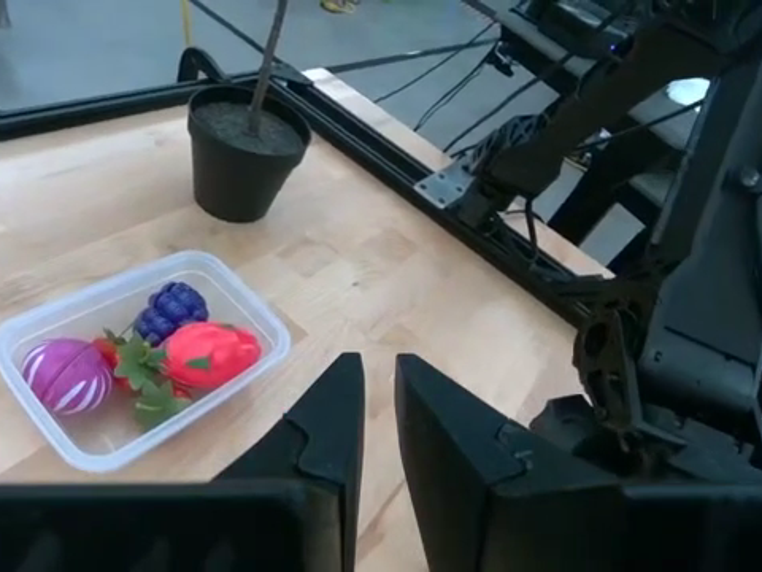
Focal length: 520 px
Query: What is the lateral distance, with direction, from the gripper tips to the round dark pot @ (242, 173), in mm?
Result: left: 100 mm
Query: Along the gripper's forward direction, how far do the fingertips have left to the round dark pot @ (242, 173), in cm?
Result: 39.5 cm
